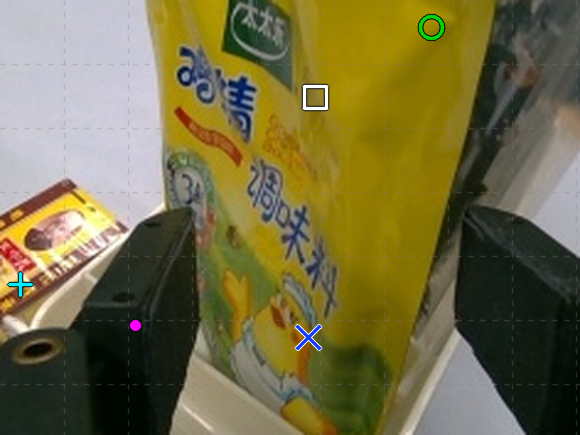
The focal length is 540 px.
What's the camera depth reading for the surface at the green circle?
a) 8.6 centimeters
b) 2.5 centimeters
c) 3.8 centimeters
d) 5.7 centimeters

a)

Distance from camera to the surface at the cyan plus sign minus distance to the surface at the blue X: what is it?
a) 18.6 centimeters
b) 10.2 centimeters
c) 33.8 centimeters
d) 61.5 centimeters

b)

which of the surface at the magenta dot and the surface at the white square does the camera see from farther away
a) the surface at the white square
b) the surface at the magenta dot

a)

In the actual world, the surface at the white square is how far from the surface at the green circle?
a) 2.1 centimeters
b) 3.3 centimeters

b)

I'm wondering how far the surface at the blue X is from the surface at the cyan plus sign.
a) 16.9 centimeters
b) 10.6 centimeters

a)

